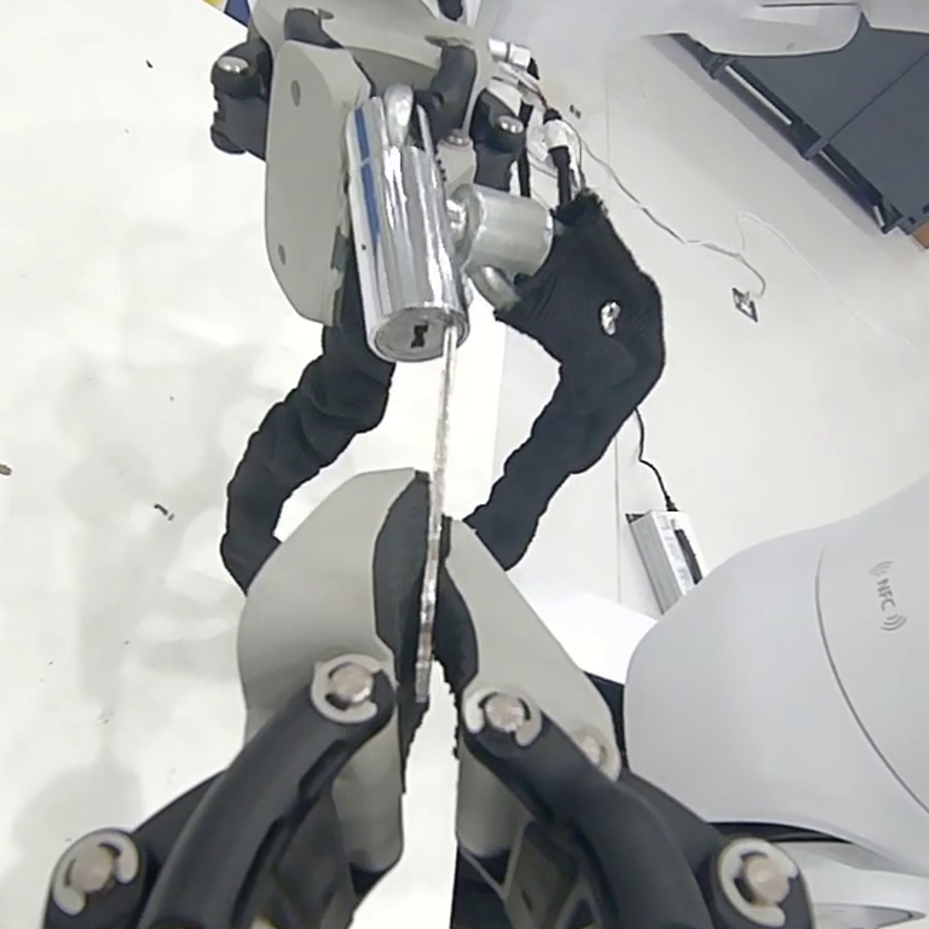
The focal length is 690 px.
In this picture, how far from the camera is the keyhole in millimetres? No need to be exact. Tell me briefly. Somewhere near 129 mm.
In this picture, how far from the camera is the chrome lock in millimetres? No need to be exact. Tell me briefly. Somewhere near 123 mm.
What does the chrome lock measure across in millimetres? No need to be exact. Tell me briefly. Best guess: 19 mm.
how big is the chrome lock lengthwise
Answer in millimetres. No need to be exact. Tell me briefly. Probably 52 mm.
